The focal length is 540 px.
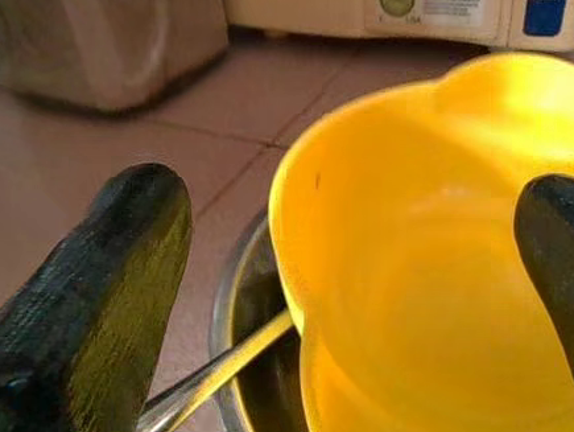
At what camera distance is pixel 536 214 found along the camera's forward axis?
95mm

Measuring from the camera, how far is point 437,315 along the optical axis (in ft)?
0.538

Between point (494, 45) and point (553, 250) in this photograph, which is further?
point (494, 45)

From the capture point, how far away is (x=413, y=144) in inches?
6.79

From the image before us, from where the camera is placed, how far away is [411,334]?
161mm

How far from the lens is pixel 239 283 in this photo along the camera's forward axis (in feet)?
0.503

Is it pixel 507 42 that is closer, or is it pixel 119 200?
pixel 119 200

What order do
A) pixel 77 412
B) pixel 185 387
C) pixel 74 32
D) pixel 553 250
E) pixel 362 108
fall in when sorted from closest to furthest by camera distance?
pixel 77 412, pixel 553 250, pixel 185 387, pixel 362 108, pixel 74 32

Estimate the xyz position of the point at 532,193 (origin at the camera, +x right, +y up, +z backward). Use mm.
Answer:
(46, 4, -97)

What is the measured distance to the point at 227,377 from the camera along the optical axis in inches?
5.23

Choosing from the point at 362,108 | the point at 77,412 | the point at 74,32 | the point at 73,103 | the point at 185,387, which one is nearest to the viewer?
the point at 77,412

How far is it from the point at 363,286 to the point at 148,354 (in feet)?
0.313

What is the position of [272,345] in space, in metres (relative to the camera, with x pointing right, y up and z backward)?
(-0.004, -0.034, -0.142)

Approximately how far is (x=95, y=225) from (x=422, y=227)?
124 millimetres

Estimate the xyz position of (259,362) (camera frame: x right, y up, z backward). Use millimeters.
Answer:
(-7, -37, -138)

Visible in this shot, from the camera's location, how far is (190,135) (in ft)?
0.913

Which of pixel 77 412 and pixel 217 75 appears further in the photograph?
pixel 217 75

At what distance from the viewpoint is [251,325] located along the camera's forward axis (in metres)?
0.145

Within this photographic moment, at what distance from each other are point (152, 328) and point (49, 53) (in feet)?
0.765

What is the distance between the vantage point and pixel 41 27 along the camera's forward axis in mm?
262

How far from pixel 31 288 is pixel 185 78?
0.256 m

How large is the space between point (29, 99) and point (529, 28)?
0.291 meters
